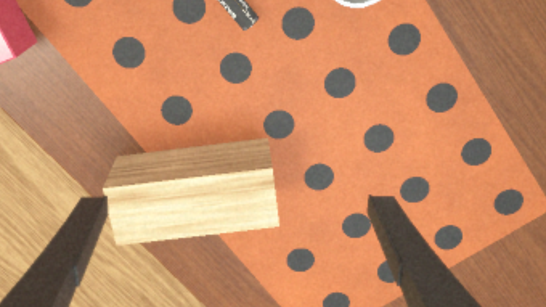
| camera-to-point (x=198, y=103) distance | 42.9 centimeters. |
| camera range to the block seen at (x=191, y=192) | 40.0 centimeters. |
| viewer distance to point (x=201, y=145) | 44.3 centimeters. |
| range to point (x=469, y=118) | 44.8 centimeters. |
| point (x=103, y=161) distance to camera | 44.4 centimeters. |
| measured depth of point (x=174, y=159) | 42.5 centimeters. |
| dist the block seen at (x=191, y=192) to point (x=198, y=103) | 7.0 centimeters. |
